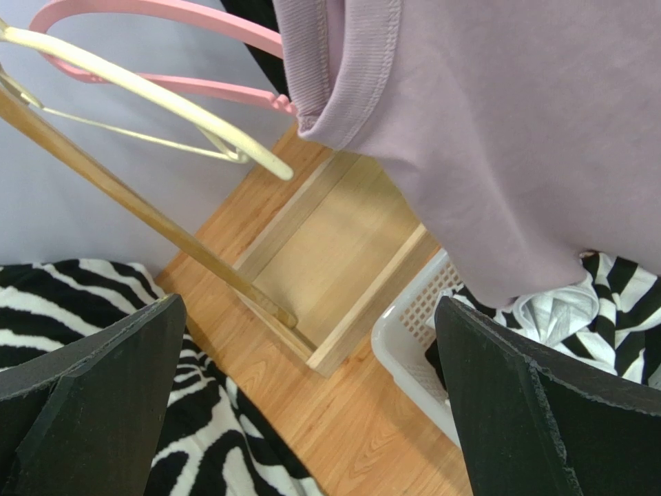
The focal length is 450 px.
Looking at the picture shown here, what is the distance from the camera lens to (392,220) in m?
0.705

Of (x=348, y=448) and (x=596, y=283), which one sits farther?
(x=348, y=448)

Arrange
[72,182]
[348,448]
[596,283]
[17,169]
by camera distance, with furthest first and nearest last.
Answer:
[72,182], [17,169], [348,448], [596,283]

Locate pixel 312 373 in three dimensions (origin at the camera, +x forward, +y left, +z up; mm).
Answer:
(639, 26, -180)

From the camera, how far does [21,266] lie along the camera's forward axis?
0.646 m

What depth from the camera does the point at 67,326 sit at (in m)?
0.570

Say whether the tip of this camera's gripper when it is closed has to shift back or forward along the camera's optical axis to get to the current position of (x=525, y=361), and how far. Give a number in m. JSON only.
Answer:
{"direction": "back", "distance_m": 0.059}

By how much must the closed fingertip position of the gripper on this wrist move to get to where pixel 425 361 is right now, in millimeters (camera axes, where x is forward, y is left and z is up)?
(416, -125, -122)

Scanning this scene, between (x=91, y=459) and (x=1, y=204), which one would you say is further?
(x=1, y=204)

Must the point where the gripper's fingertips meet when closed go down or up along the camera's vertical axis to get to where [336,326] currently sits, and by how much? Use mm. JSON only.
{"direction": "down", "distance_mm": 85}

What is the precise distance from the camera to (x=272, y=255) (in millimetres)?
761

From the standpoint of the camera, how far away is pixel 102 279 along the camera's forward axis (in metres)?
0.678

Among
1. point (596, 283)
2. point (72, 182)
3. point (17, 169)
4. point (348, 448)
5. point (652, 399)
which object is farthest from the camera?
point (72, 182)

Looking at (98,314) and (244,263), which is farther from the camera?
(244,263)

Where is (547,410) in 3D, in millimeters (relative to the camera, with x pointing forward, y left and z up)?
(80, -38, -29)

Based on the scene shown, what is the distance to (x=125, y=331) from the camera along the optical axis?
0.344ft

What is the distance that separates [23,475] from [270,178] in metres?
0.827

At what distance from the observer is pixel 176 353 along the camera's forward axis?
13.9 cm

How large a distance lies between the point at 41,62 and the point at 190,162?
0.908ft

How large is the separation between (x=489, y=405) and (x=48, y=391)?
92 millimetres

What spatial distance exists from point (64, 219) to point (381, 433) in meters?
0.584

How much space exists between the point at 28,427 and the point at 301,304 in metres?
0.634

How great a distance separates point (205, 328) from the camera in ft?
2.484

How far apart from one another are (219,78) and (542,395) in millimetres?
794

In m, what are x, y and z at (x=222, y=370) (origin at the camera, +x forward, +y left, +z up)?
(0.702, 0.172, -0.196)

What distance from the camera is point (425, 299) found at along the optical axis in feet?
1.760

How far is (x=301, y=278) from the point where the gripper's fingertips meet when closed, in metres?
0.574
